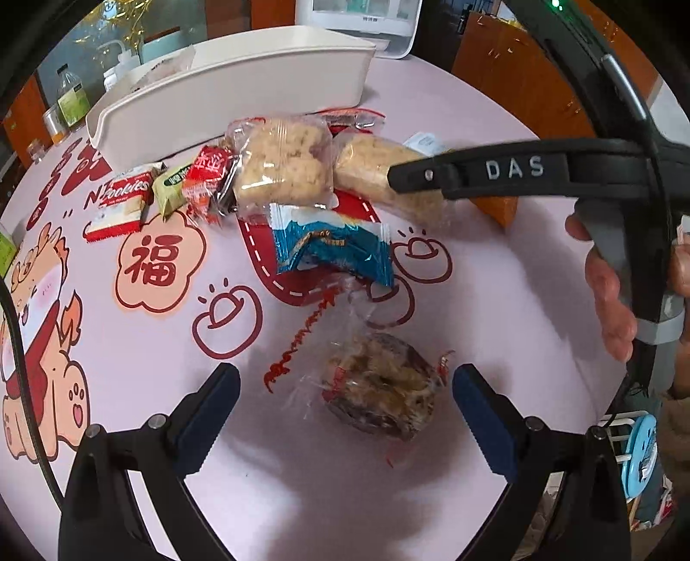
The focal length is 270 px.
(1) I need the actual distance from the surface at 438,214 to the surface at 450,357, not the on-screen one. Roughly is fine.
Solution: 9 cm
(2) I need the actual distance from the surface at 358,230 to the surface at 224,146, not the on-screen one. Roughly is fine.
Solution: 11 cm
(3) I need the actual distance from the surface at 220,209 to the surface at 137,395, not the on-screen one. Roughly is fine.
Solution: 13 cm
